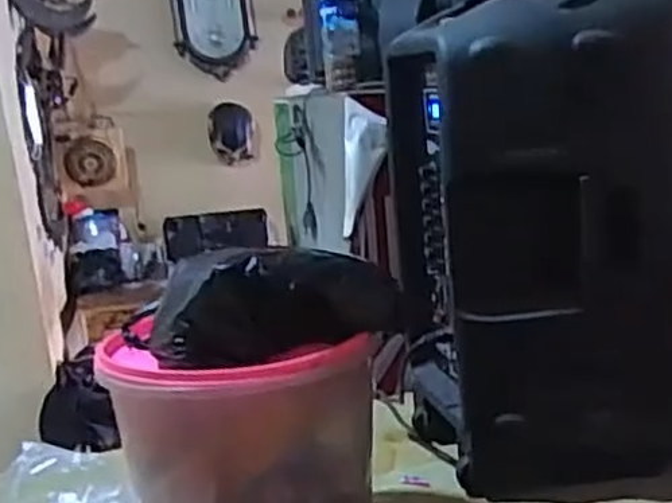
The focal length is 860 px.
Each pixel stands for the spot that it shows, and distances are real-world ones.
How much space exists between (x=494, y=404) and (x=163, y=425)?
371 millimetres

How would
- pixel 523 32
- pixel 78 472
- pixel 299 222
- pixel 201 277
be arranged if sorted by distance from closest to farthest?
1. pixel 201 277
2. pixel 523 32
3. pixel 78 472
4. pixel 299 222

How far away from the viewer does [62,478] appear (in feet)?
3.040

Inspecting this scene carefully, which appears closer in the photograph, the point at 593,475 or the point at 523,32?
the point at 523,32

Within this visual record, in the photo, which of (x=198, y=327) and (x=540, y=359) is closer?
(x=198, y=327)

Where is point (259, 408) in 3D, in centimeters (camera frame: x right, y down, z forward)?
(-6.9, 14.3, 79.6)

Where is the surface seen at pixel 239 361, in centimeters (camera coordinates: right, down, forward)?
(-8.9, 10.2, 81.6)

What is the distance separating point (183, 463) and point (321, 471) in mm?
127

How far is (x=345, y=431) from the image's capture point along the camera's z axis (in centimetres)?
82.5

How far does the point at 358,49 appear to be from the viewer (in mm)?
1603

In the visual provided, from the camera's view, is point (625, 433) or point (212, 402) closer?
point (212, 402)

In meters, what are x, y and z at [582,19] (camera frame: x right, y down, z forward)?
(0.250, -0.236, 0.845)

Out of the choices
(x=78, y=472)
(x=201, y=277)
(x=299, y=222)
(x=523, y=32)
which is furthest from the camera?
(x=299, y=222)

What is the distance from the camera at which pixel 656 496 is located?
3.230 feet

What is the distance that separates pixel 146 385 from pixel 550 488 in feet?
1.592

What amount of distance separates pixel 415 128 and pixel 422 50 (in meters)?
0.137

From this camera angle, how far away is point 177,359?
29.67 inches

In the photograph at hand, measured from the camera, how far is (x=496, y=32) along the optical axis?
858mm

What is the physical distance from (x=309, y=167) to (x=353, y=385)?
950 mm

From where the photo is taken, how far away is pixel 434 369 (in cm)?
108.4

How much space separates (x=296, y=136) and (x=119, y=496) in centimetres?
101.3

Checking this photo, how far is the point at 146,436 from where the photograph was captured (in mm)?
784

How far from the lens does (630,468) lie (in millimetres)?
989
